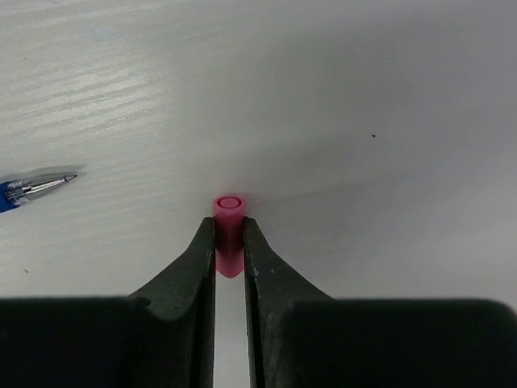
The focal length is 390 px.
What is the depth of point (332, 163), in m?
0.14
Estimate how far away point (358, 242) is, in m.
0.16
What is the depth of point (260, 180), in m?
0.15
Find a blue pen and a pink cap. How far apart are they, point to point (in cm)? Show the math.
Blue pen: pixel (3, 196), depth ≈ 13.7 cm
Pink cap: pixel (230, 208), depth ≈ 14.0 cm
Offset across the image ≈ 8.1 cm
Depth offset = 14.0 - 13.7 = 0.3 cm
Straight-line distance = √(offset across the image² + depth offset²) = √(8.1² + 0.3²) = 8.1 cm
